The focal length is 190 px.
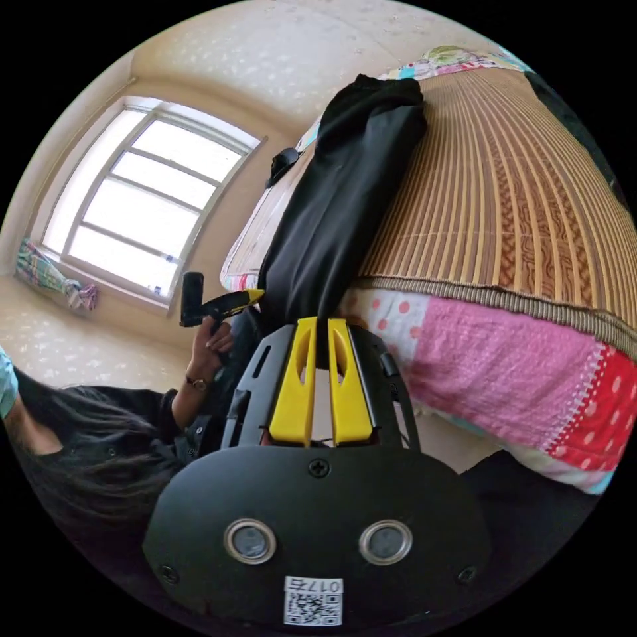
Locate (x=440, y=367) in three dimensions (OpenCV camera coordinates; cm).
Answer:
(9.2, 3.2, 12.1)

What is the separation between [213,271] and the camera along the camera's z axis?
1.502m

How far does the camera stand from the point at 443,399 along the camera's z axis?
121mm

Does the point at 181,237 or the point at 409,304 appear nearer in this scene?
the point at 409,304

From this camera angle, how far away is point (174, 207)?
1.242 meters

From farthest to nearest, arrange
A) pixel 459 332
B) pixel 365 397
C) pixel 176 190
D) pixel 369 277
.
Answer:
pixel 176 190
pixel 369 277
pixel 459 332
pixel 365 397

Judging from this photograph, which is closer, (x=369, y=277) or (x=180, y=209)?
(x=369, y=277)

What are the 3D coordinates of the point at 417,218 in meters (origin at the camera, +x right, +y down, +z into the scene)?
(0.099, -0.108, 0.155)

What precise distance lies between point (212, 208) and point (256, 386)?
1.925 m

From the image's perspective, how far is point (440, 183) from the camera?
139mm

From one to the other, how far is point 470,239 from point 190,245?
1925 mm

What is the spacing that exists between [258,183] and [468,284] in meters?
2.039

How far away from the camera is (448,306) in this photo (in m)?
0.118

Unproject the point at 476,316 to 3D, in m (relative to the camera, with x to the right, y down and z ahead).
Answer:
(0.107, -0.006, 0.100)

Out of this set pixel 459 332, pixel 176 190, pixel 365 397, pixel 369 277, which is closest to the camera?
pixel 365 397

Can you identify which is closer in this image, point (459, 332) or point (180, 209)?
point (459, 332)

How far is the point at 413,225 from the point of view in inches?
6.17

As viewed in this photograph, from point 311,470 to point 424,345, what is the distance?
0.410 feet

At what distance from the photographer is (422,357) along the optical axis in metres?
0.134

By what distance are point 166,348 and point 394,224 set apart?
1934 mm

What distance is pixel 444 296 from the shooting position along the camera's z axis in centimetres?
12.1

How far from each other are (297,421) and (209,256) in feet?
5.981

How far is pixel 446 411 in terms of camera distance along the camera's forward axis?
0.119 meters
